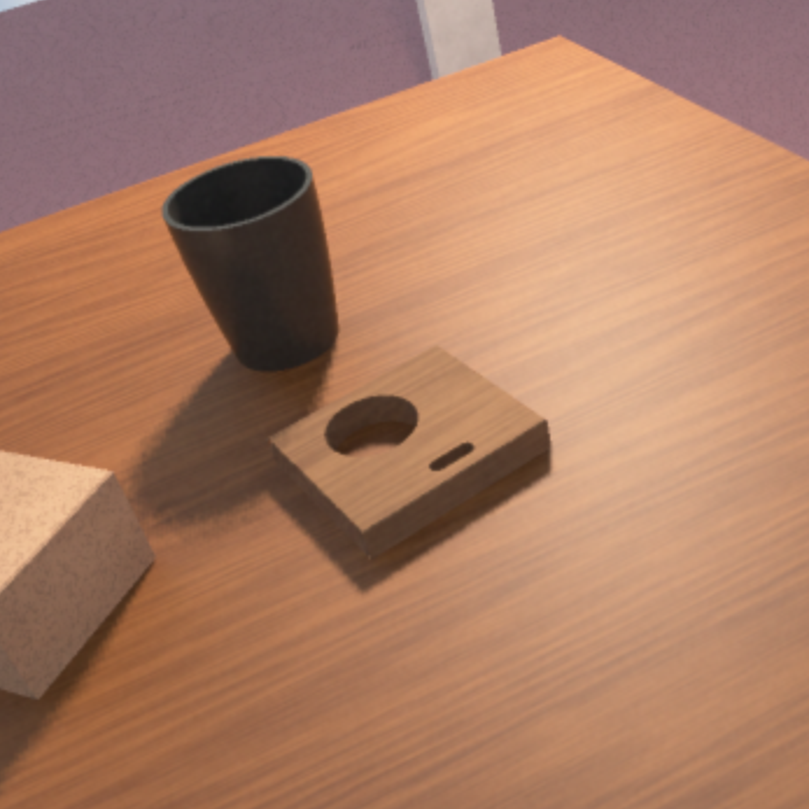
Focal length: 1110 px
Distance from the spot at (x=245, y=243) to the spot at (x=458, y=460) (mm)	117 mm
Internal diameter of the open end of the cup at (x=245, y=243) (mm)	54 mm
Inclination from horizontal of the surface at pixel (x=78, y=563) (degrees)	90 degrees
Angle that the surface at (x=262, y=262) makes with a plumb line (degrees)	4 degrees
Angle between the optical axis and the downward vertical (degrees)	54 degrees
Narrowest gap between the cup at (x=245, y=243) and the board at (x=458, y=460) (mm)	45 mm
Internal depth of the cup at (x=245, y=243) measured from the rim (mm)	68 mm
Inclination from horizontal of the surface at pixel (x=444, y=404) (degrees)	0 degrees
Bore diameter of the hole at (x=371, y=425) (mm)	34 mm
